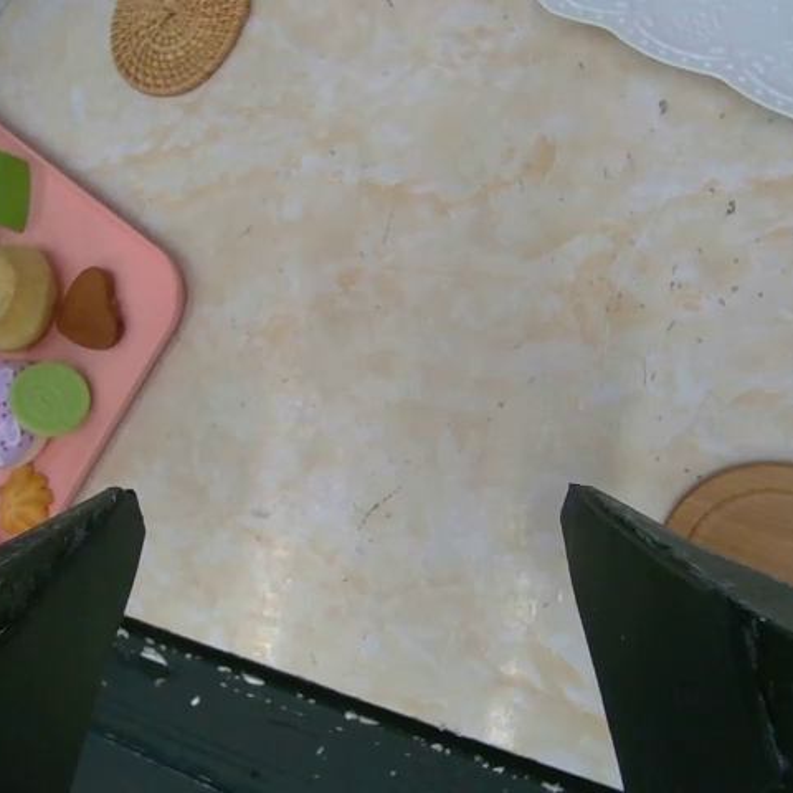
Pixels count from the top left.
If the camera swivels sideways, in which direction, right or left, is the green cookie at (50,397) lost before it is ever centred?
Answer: right
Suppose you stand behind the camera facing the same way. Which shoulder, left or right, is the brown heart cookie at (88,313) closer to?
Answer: left
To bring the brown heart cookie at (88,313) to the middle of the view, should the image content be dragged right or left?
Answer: right
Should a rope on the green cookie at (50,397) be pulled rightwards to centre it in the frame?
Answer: yes
